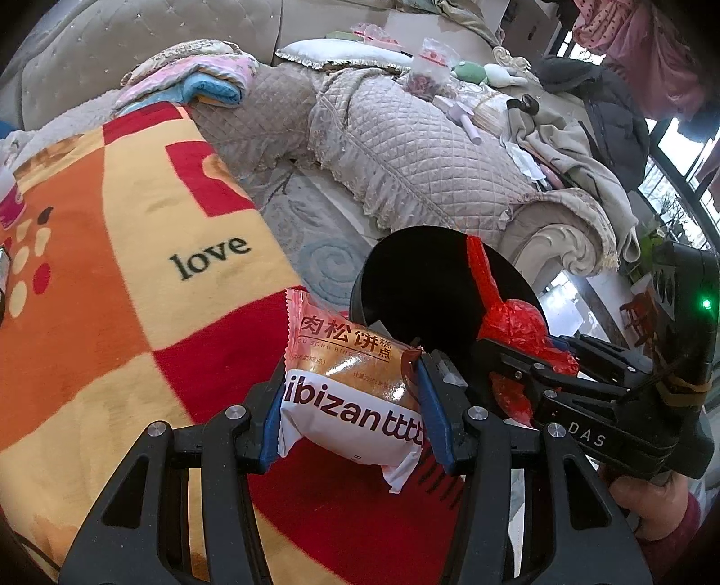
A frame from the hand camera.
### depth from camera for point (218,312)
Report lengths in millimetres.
Maybe 150 mm.

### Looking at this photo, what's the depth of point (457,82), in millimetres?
Around 828 mm.

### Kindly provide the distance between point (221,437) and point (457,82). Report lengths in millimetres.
Approximately 1264 mm.

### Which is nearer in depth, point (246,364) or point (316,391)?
Point (316,391) is in front.

